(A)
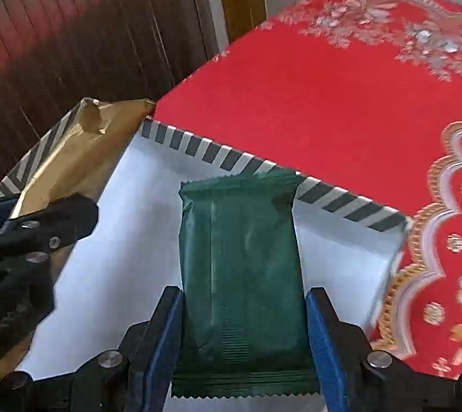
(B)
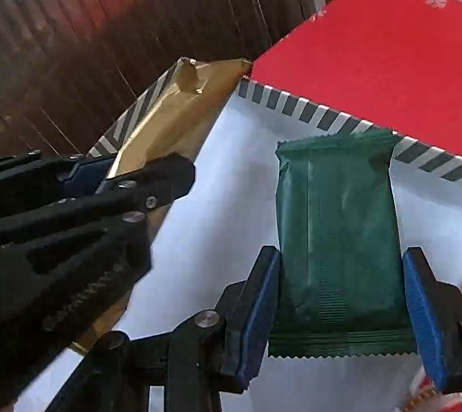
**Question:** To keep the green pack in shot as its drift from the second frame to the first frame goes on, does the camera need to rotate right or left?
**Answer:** Left

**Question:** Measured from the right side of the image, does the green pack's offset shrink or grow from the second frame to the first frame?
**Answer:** Grow

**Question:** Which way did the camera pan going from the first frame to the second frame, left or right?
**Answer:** Left

